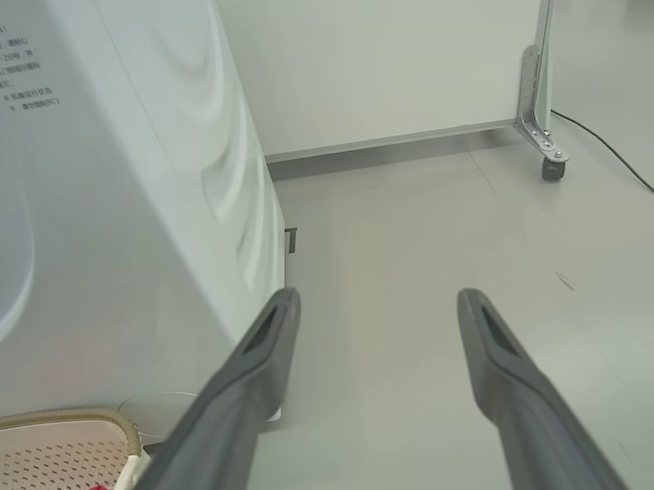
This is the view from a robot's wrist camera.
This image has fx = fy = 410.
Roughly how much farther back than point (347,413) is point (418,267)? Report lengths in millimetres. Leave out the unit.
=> 176
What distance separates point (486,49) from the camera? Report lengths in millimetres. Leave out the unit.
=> 764
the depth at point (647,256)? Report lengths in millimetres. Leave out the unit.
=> 590
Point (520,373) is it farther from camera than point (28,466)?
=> nope
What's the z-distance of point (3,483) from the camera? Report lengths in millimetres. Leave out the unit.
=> 430
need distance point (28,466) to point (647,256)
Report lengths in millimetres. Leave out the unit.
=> 856
